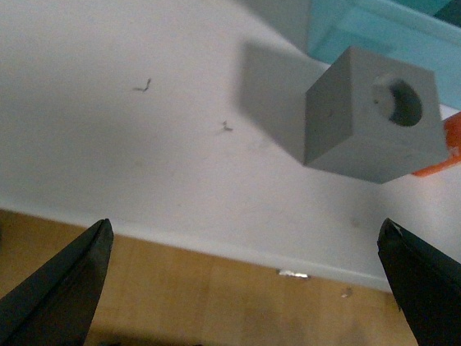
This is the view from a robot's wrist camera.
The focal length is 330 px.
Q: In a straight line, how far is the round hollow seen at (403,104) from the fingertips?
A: 0.261 m.
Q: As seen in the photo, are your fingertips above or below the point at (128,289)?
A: Above.
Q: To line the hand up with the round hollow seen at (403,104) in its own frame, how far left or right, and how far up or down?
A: 0.166 m right, 0.039 m down.
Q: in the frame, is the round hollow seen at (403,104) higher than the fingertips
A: Yes.
